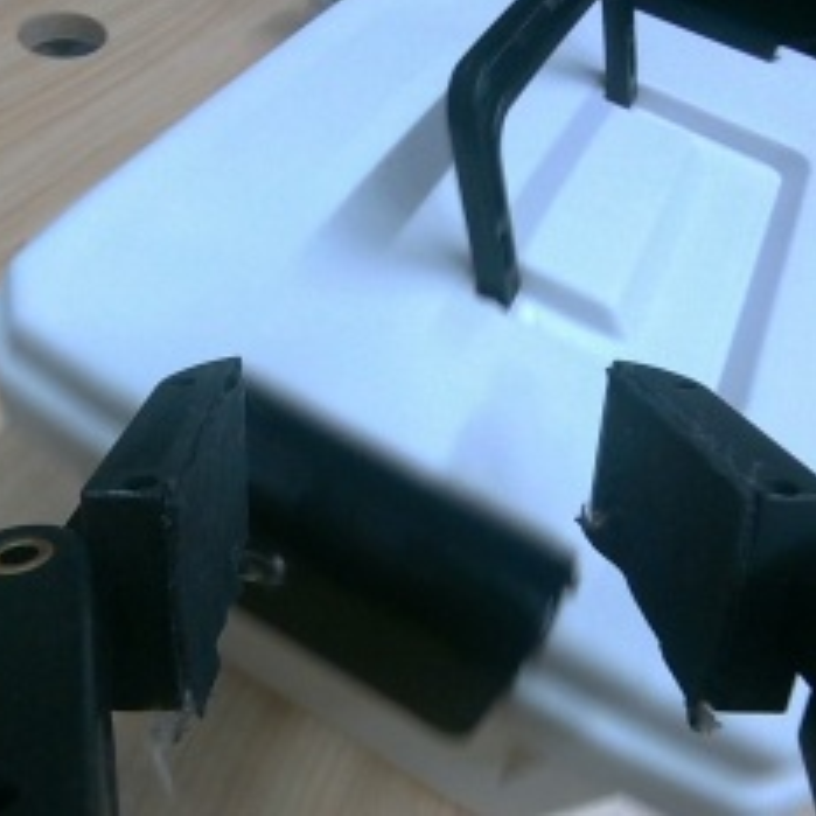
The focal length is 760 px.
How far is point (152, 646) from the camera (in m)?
0.075
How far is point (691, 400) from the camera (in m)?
0.090
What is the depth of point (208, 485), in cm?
8.4
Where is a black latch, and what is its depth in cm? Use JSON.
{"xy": [383, 590], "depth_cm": 12.8}
